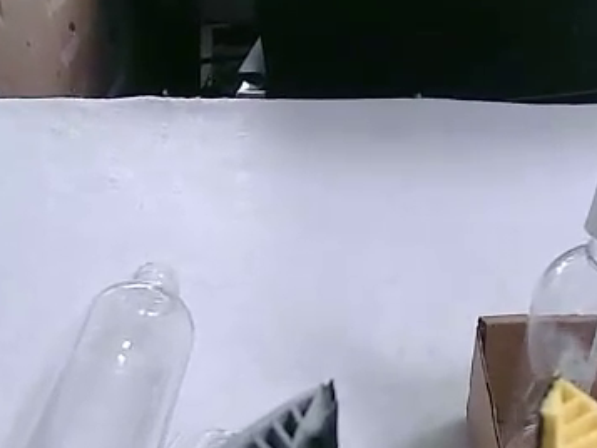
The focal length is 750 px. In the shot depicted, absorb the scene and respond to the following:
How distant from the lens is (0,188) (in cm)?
41.6

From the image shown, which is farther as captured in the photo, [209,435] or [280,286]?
[280,286]

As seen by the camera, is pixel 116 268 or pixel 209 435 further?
pixel 116 268

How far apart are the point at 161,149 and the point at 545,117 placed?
0.233 meters

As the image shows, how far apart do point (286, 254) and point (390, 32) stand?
30.9 cm

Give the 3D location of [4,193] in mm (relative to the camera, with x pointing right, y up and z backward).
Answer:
(-150, 15, -413)

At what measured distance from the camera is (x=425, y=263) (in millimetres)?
355

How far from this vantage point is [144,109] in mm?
480

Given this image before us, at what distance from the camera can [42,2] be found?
1165 mm

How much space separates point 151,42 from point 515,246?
4.676ft

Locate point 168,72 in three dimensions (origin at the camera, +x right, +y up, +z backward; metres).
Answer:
(-0.293, 0.343, -1.785)

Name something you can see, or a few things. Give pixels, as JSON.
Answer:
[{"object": "cardboard box", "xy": [500, 398]}]

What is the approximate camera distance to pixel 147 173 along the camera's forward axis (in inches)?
16.67

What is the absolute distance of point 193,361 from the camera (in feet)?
1.021

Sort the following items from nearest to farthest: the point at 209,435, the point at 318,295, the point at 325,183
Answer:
the point at 209,435 < the point at 318,295 < the point at 325,183

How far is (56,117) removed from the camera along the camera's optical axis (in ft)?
1.551

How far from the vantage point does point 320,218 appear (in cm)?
38.7

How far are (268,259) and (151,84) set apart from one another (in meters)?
1.373
